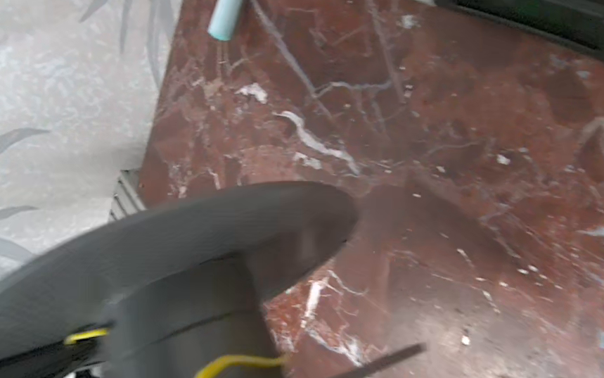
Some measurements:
the depth at the spot at pixel (444, 250)? Approx. 0.350 metres
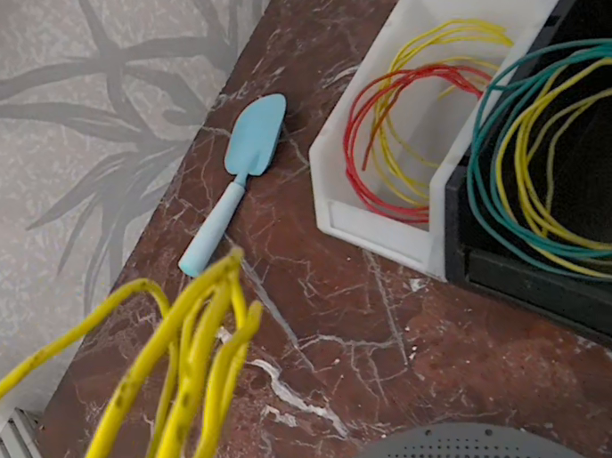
the depth at the spot at pixel (583, 406)? Approx. 0.392 metres
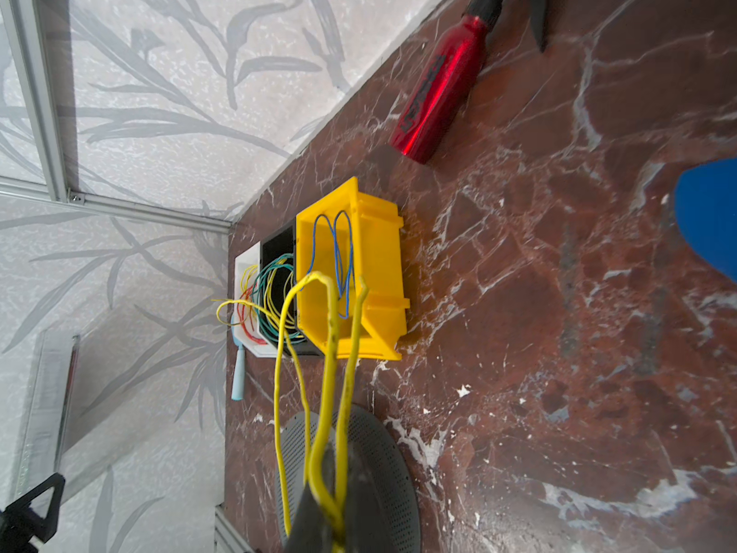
the depth at the spot at pixel (404, 35)? Approx. 0.405 metres
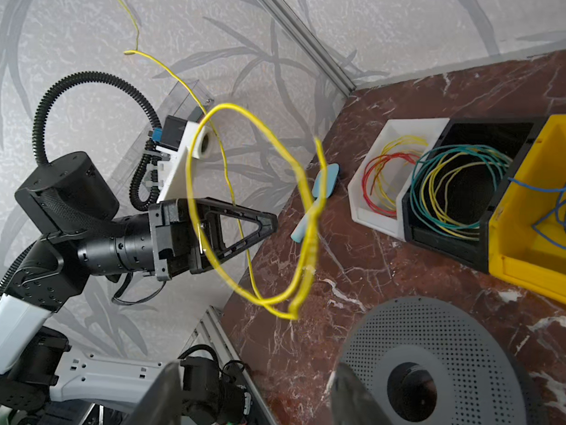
the depth at the spot at pixel (468, 160)? Approx. 0.496 metres
